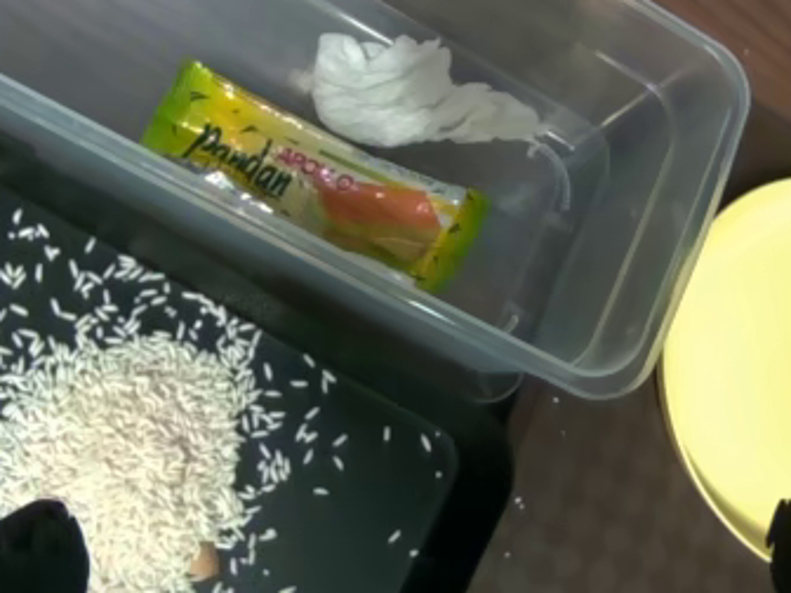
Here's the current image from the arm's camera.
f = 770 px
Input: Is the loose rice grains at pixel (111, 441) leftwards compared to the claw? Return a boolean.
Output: true
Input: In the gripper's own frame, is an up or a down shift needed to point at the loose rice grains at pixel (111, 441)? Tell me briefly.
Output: It's down in the gripper's frame.
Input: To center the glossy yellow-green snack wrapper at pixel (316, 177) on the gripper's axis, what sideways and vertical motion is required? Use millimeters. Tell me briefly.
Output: Go 43 millimeters left and 32 millimeters down.
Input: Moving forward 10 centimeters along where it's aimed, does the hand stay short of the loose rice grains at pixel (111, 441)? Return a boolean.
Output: true
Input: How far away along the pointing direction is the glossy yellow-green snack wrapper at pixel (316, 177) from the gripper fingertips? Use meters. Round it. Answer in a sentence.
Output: Only counting the approach direction, the glossy yellow-green snack wrapper at pixel (316, 177) is forward of the fingertip plane by 0.22 meters.
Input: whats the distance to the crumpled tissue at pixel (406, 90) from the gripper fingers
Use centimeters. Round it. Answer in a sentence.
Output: The gap from the gripper tips to the crumpled tissue at pixel (406, 90) is around 23 centimeters.
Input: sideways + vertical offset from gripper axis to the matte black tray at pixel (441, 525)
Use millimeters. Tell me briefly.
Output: Move the gripper 7 millimeters right and 157 millimeters down.
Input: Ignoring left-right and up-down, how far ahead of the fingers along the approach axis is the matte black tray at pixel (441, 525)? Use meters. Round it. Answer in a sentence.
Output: For the fingertips to be even with the matte black tray at pixel (441, 525), the arm must advance 0.16 meters.
